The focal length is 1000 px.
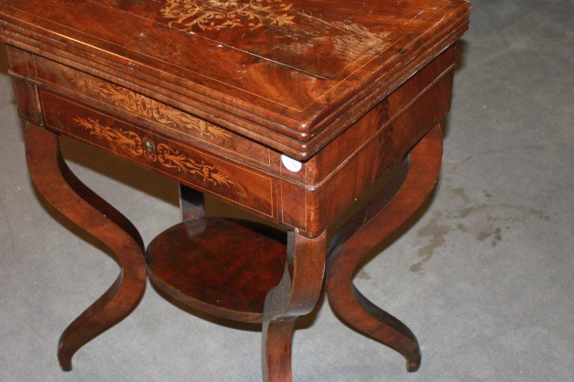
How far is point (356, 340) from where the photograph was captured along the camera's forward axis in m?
2.20

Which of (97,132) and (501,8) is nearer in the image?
(97,132)

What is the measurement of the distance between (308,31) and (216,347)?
88 centimetres

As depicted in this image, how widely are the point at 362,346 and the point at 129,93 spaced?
898 millimetres

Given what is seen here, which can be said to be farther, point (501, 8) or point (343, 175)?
point (501, 8)

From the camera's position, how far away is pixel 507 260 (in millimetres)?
2368

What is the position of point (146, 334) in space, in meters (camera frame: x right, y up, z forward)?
(-0.31, -0.32, 2.22)

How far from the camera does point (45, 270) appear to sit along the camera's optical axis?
2.38 metres

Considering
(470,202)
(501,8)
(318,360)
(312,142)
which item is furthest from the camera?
(501,8)

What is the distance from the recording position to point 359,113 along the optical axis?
4.72ft

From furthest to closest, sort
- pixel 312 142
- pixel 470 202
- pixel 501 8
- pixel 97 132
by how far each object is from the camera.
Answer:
pixel 501 8
pixel 470 202
pixel 97 132
pixel 312 142

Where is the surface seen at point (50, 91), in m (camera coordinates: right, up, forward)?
(-0.39, 0.17, 1.67)

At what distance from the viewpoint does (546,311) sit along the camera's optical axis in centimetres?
224

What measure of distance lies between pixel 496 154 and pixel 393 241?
46cm

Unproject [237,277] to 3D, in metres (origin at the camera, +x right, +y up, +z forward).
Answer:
(-0.10, -0.17, 2.00)

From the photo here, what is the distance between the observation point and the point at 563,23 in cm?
321

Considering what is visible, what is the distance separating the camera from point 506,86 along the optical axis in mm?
2935

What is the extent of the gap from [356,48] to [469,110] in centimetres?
139

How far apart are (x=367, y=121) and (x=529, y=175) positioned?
47.7 inches

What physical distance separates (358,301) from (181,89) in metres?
0.67

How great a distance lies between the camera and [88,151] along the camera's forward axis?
270 centimetres

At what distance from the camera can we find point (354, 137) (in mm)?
1501

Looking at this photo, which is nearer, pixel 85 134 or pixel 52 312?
pixel 85 134
